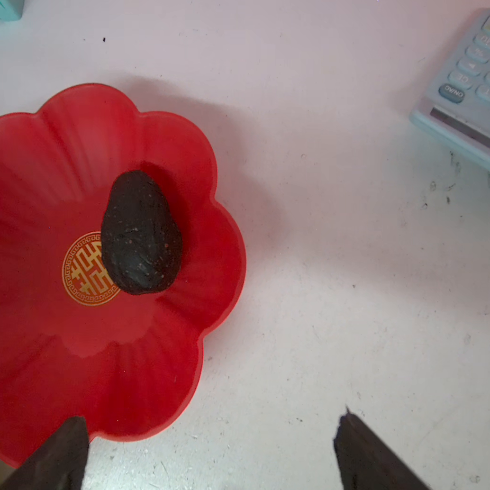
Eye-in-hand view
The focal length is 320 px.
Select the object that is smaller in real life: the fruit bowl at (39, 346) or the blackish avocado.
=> The blackish avocado.
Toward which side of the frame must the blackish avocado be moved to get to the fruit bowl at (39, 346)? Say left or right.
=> Left.
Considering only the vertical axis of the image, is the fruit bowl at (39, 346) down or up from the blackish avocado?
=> Down.
